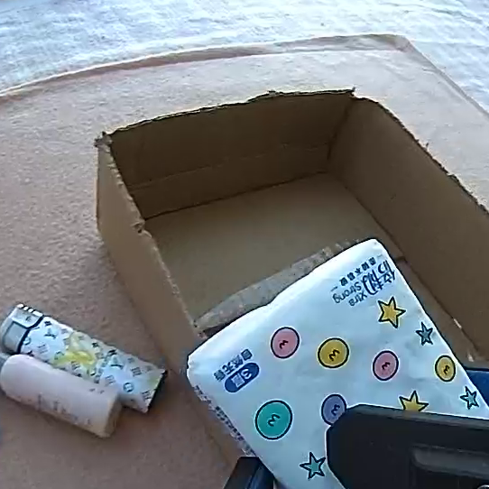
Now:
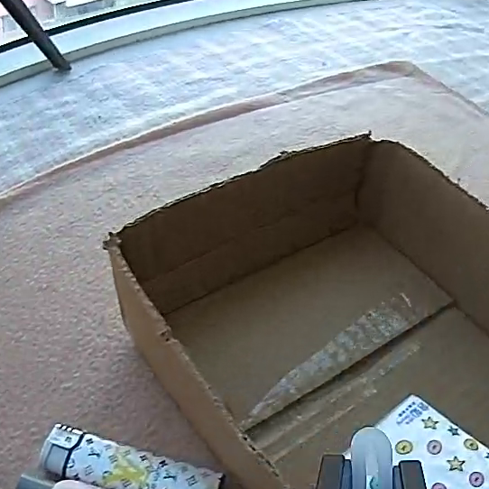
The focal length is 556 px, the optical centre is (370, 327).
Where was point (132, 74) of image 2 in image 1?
[139, 3]
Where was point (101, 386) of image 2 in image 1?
[65, 277]
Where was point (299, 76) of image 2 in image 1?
[297, 31]
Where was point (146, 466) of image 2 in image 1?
[96, 353]
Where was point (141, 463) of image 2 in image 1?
[92, 349]
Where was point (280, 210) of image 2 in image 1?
[258, 144]
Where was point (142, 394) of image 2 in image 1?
[102, 290]
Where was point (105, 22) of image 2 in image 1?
out of view
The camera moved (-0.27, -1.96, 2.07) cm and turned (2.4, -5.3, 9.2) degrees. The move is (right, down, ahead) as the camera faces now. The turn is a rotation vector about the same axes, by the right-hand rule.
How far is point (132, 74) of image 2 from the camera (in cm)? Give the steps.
In image 1: (139, 3)
Lens distortion: too large to triangulate
Estimated depth: about 43.4 cm
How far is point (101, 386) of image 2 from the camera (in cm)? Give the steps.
In image 1: (65, 277)
Lens distortion: too large to triangulate
Estimated depth: about 24.1 cm
